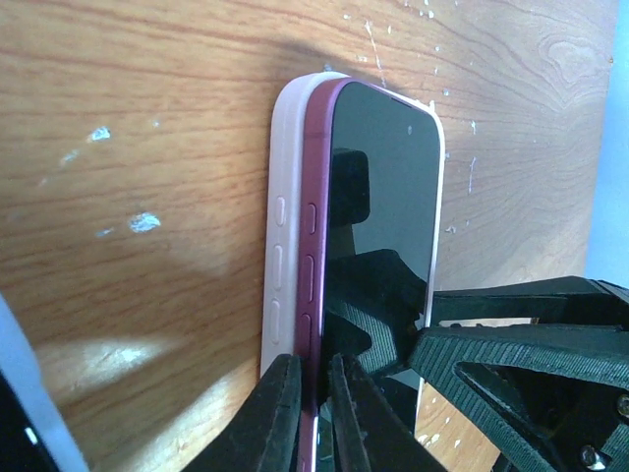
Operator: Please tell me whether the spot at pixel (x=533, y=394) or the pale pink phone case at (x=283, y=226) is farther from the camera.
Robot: the spot at pixel (x=533, y=394)
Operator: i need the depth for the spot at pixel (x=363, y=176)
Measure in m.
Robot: 0.102m
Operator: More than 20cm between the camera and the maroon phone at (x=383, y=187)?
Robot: nope
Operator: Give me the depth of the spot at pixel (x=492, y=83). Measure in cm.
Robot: 20.2cm
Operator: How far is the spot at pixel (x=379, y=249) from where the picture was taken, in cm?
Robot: 11.2cm
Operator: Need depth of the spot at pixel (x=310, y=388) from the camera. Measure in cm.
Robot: 9.5cm
